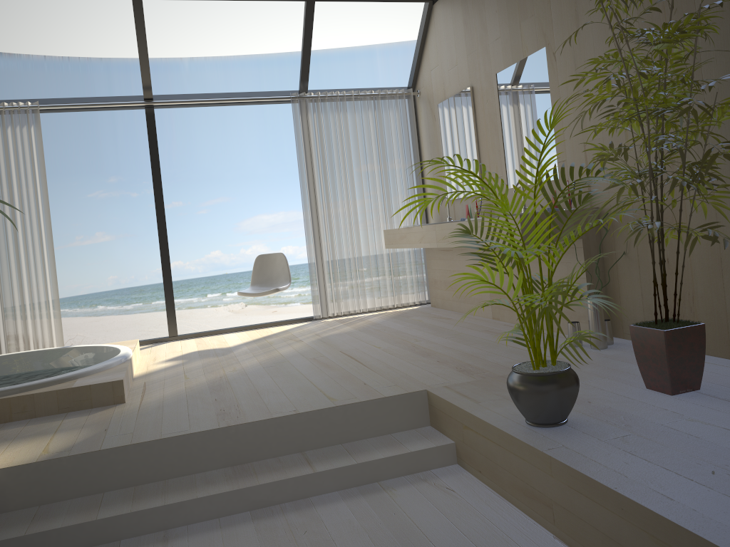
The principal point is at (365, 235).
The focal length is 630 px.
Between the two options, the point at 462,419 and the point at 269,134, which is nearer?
the point at 462,419

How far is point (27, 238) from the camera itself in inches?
200

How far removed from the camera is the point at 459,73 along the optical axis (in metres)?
5.26

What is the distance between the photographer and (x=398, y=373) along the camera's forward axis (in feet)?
11.0

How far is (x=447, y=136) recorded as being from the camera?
5.55 metres

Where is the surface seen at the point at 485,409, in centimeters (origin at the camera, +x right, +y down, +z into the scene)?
(49, 71, 256)

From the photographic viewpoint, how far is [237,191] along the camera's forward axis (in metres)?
15.8

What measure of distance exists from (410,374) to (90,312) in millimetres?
13062

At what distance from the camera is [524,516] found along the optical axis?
7.12 feet

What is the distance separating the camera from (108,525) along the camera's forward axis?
2.30m

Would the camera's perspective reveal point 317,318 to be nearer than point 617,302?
No

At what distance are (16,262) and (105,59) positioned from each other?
1130 centimetres

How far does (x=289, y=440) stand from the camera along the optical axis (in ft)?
9.09

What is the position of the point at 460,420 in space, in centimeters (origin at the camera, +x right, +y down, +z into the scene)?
(40, 77, 264)

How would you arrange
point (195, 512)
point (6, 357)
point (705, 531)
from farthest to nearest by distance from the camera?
point (6, 357)
point (195, 512)
point (705, 531)

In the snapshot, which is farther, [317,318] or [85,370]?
[317,318]

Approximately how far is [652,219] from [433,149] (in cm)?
357

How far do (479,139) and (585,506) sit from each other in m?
3.58

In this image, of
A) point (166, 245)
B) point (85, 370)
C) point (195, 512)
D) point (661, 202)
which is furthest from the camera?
point (166, 245)

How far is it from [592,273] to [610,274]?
99mm

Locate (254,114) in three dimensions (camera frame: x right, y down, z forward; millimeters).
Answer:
(-2789, -3056, 15876)

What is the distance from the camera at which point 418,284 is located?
610cm

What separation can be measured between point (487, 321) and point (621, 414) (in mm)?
2452
